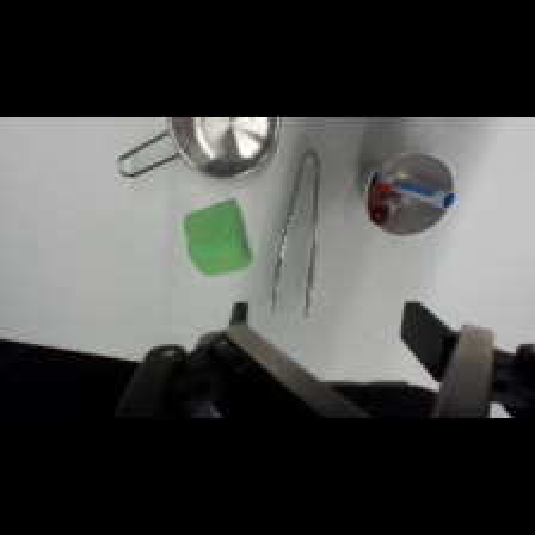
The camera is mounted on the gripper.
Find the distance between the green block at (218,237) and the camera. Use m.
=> 0.409
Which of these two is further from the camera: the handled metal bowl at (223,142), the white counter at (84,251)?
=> white counter
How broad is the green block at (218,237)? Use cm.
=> 8.2
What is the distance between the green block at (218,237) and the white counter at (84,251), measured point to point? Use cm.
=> 24.0
